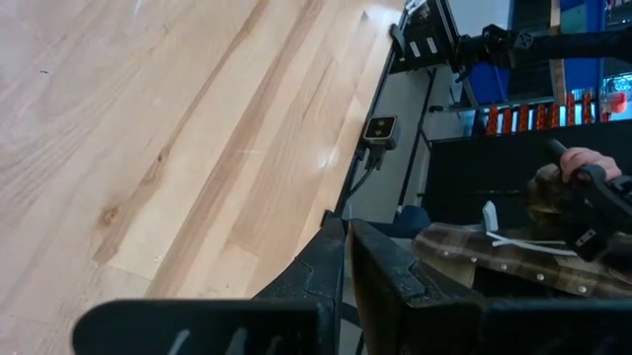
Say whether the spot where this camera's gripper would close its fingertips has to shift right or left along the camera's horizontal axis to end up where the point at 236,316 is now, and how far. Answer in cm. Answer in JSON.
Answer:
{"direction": "left", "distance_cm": 1.9}

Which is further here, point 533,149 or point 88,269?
point 533,149

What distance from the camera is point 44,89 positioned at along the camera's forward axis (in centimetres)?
19.9

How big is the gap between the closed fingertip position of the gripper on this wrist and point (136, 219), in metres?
0.20

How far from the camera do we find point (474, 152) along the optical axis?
8.981 ft

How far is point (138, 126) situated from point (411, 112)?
8.490 feet

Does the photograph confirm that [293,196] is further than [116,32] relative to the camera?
Yes

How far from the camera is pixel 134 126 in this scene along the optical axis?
0.24 metres

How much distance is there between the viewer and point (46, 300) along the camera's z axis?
0.20 metres

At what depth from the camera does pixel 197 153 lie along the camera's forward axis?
0.28 m

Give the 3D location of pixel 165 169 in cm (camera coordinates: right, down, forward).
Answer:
(-12.3, -0.9, 25.7)

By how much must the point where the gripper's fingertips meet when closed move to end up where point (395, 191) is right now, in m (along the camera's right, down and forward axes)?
(0.554, 0.062, 2.245)

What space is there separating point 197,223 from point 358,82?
32.5 cm

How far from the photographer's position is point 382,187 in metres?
2.20

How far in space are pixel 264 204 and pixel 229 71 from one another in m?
0.14

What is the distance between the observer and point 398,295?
61mm

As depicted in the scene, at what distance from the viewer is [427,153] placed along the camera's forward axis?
2.88m

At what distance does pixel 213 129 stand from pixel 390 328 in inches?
10.32

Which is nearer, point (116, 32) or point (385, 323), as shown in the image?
point (385, 323)

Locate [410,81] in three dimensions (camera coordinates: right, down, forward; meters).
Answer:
(0.755, -0.820, 2.630)

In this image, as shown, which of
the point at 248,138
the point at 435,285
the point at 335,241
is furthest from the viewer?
the point at 248,138

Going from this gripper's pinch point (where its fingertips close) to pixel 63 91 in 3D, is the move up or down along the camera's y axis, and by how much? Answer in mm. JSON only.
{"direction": "up", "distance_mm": 77}

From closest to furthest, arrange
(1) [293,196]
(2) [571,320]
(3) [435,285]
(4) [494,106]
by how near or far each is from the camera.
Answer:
(2) [571,320], (3) [435,285], (1) [293,196], (4) [494,106]

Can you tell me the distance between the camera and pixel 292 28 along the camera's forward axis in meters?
0.37

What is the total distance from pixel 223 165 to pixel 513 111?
12.216 feet

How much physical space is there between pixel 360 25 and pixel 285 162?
0.895 feet

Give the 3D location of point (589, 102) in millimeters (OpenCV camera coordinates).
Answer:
(2450, -714, 2868)
